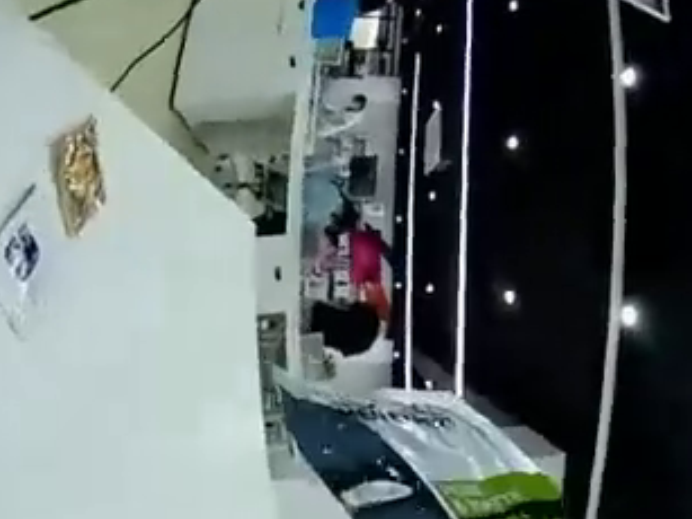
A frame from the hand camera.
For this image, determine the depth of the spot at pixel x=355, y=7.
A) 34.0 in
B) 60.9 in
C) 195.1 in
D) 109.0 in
D)

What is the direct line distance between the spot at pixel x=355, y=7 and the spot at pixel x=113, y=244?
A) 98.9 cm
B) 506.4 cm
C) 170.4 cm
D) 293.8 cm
D)

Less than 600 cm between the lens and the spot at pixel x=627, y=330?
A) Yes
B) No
A)

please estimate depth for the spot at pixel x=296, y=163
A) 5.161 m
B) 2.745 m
B)

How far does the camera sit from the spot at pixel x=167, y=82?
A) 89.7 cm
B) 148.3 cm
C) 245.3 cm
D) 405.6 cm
C)

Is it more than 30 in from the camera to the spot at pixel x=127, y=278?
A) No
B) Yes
A)

